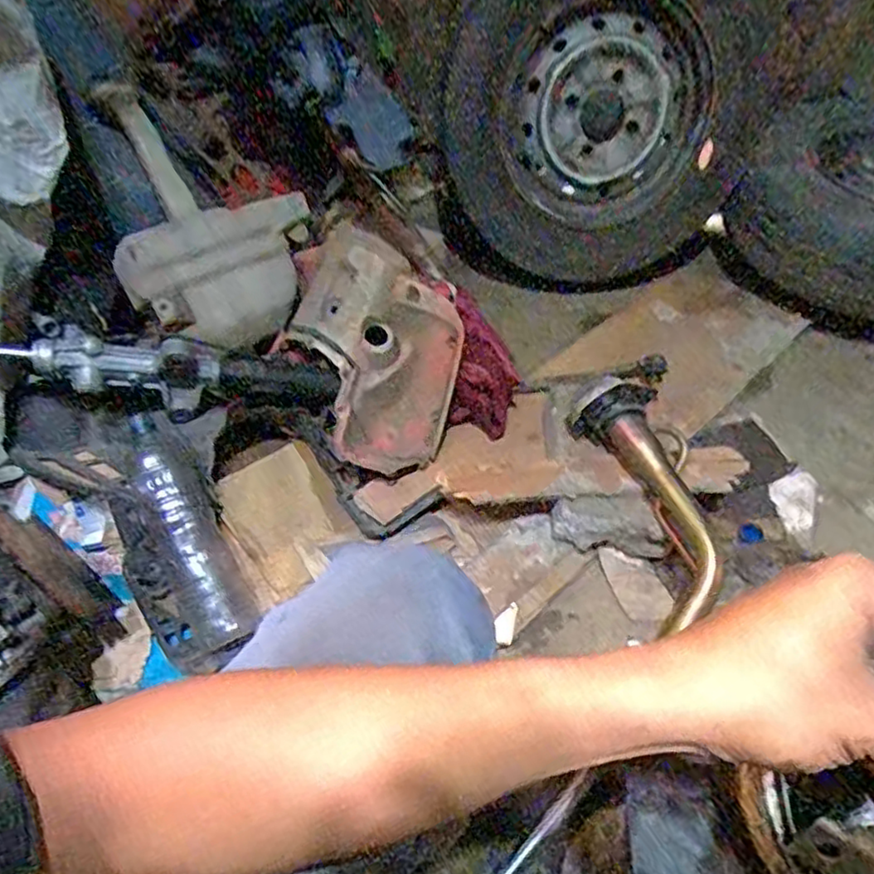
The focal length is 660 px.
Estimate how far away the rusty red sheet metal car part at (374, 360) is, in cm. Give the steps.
Edge pixels: (374, 233), (374, 473)
True span ≈ 35.5 cm
Apparent span = 473 − 233 = 240 px
Depth = focal length × true span ÷ apparent span = 660 × 35.5 ÷ 240 = 97.6 cm
